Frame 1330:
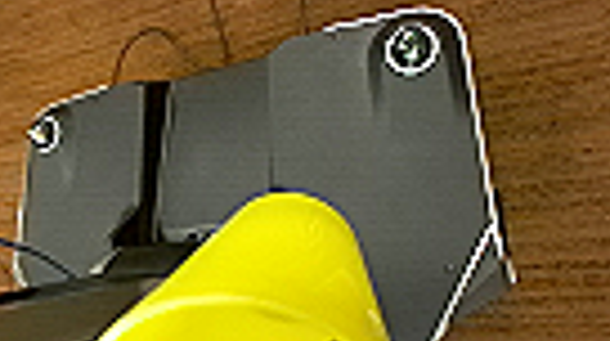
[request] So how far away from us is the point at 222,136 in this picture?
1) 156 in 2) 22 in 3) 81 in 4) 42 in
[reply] 2
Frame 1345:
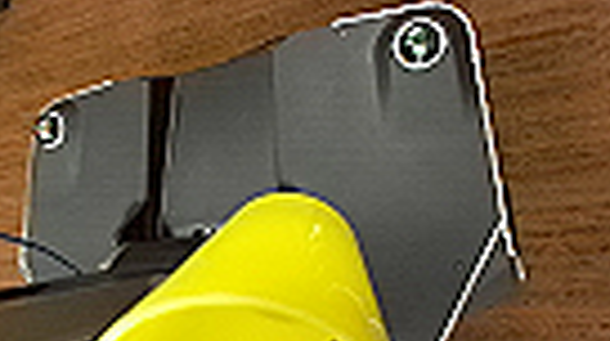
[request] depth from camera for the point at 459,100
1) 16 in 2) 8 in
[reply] 1
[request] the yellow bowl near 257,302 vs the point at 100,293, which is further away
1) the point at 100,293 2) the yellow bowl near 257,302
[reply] 1
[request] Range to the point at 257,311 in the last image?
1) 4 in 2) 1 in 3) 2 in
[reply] 1
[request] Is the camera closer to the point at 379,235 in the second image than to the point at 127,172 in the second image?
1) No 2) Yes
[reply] 2
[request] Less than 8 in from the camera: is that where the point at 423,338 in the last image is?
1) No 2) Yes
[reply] 1
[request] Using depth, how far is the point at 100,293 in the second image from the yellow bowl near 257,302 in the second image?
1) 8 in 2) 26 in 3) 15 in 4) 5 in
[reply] 1
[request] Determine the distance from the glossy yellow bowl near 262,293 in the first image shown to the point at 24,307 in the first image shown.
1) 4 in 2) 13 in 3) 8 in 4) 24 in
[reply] 3
